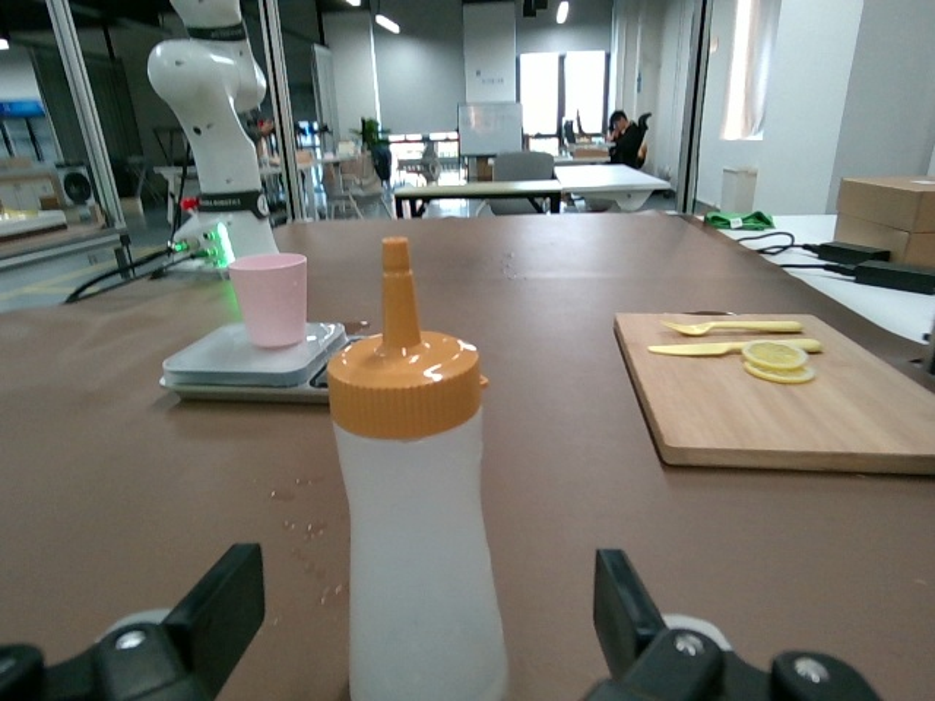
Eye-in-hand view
<question>So the gripper opens to 30 mm. Is the cup narrow enough for it? (yes/no)</question>
<answer>no</answer>
<question>Camera-relative depth: does the bottle move closer or farther to get to the cup?</question>
<answer>farther</answer>
<question>To be centred horizontally in the shot, must the cup move to the right or to the left?</question>
<answer>right</answer>
<question>Direction in the image for moving the cup to the bottle? Answer up or down.</question>
<answer>down</answer>
